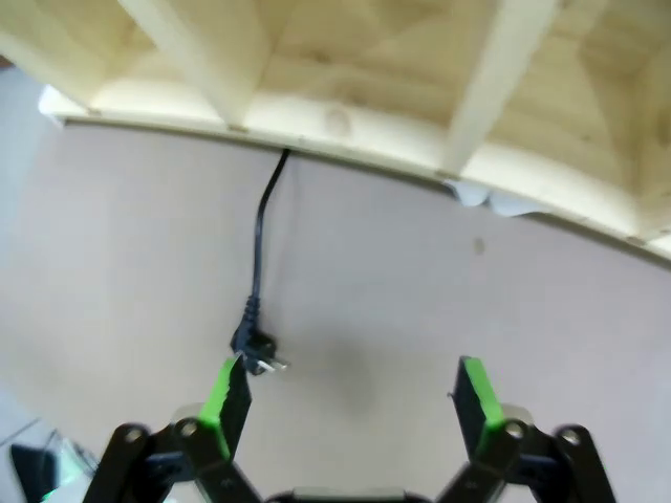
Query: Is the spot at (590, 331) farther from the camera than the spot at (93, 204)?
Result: no
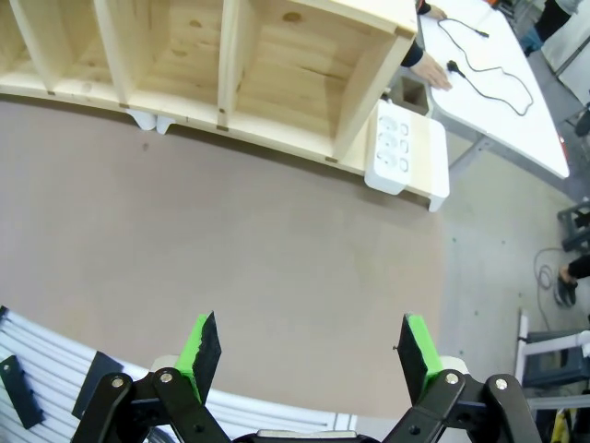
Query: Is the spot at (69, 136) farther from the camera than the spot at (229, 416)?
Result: yes
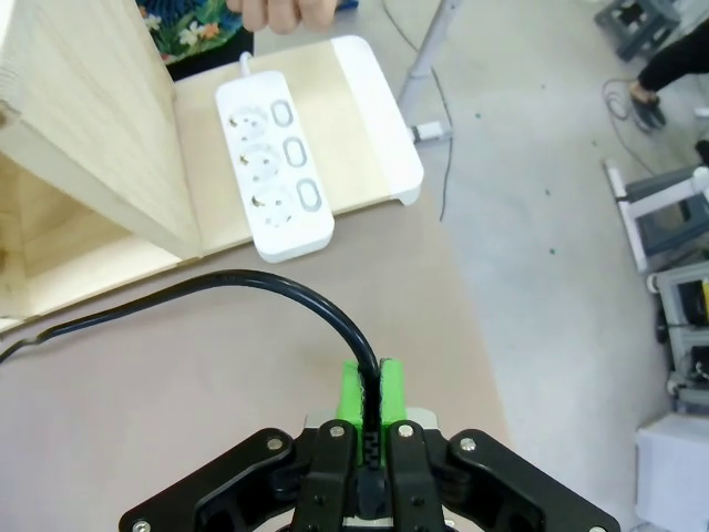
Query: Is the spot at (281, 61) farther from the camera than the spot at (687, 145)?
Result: no
